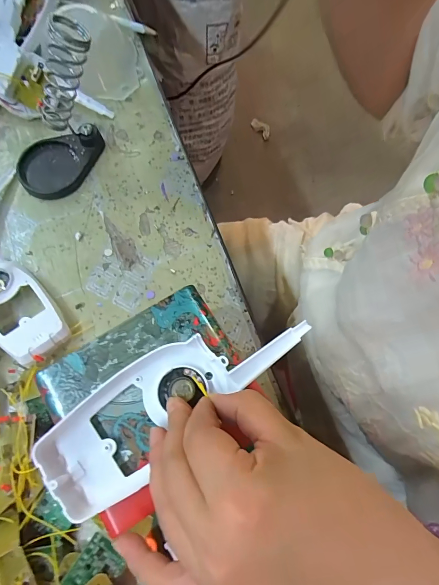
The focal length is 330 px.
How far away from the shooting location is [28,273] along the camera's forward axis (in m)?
0.31

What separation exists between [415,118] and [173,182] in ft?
0.76

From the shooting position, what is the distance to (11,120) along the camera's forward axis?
380 millimetres

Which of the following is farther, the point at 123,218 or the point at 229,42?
the point at 229,42

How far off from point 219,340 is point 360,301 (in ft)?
0.38

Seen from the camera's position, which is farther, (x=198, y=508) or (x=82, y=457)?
(x=82, y=457)

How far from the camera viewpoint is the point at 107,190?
1.163 ft

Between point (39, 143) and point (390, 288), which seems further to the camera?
point (39, 143)

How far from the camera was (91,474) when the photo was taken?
18.0cm

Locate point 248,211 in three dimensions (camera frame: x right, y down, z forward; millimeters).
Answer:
(97, -271, 1151)

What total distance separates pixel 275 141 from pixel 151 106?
956 millimetres

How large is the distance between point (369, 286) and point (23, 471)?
29.1 cm

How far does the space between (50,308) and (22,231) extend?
0.323 feet

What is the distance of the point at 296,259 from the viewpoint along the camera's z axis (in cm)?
45.4

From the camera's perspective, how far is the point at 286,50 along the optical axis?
1.07 m

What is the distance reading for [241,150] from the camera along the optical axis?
1173 mm

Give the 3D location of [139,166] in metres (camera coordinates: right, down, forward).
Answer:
(-0.085, -0.133, 0.365)

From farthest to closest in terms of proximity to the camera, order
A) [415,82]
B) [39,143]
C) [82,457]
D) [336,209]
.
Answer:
[336,209] → [39,143] → [415,82] → [82,457]

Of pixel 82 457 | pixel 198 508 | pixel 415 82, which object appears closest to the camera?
pixel 198 508

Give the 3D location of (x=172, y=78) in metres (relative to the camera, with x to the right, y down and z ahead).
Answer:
(-0.103, -0.470, 0.773)

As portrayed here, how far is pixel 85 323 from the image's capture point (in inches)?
12.15

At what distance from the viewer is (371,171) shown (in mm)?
1137

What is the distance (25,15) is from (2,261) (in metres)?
0.30
